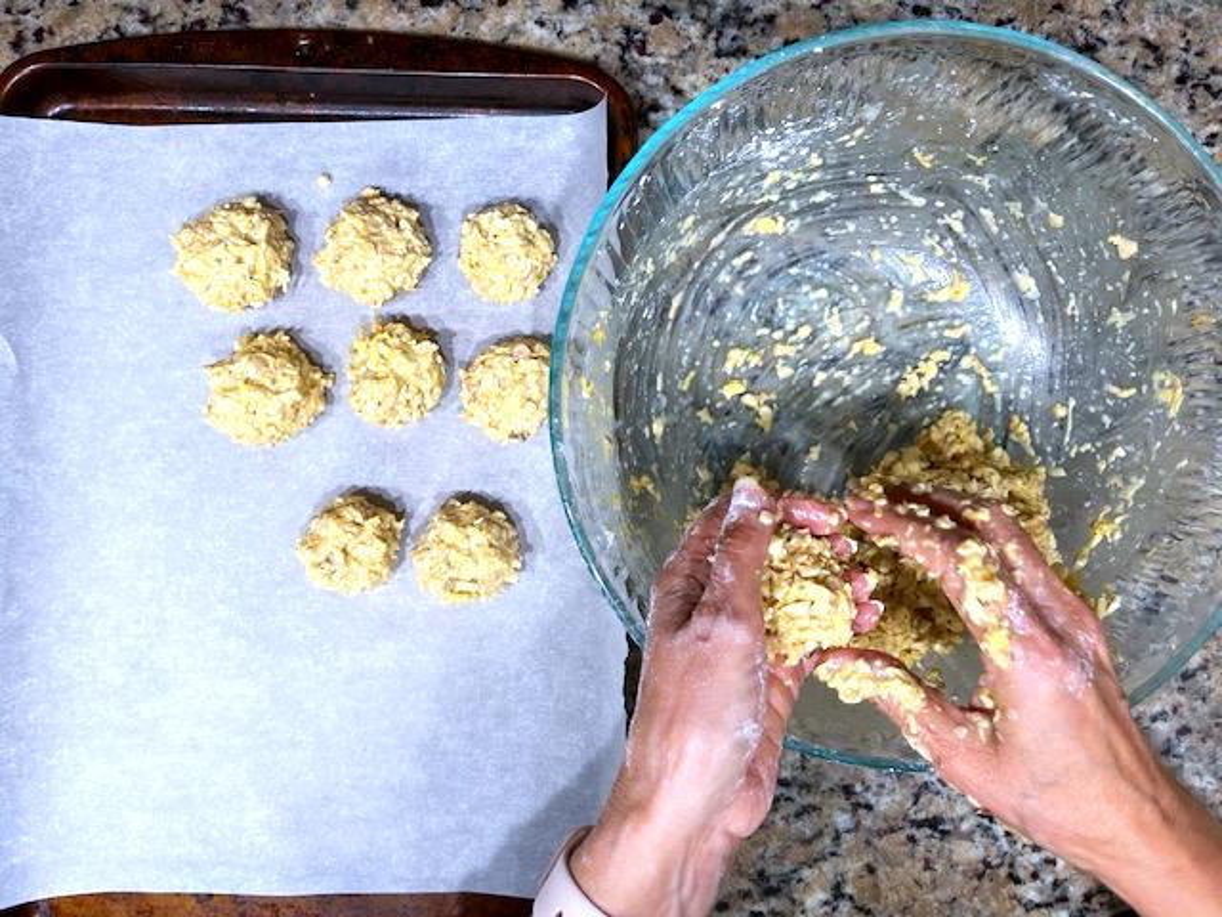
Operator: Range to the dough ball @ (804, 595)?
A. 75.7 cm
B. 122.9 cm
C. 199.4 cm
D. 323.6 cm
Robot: A
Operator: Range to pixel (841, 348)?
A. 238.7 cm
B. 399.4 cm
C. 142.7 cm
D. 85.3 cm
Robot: D
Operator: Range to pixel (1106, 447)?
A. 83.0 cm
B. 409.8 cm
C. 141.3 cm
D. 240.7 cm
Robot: A
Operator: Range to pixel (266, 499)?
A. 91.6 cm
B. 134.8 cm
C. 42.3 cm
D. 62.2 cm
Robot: A
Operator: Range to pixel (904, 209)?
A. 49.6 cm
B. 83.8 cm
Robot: B
